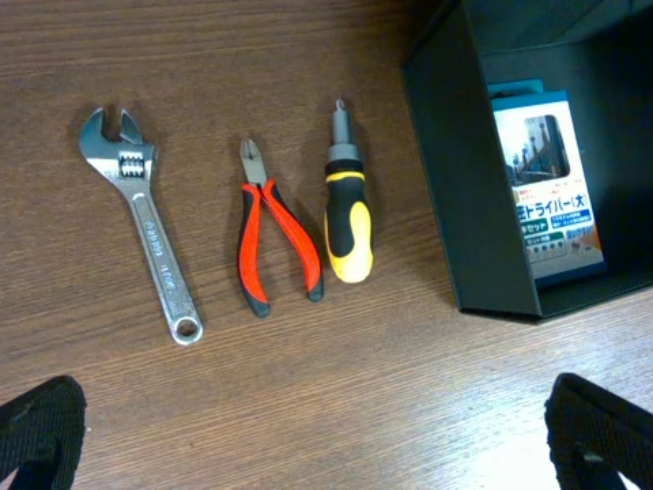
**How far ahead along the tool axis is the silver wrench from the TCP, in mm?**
184

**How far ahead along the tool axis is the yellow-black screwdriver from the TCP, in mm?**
180

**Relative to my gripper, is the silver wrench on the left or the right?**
left

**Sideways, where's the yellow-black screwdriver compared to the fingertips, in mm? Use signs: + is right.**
13

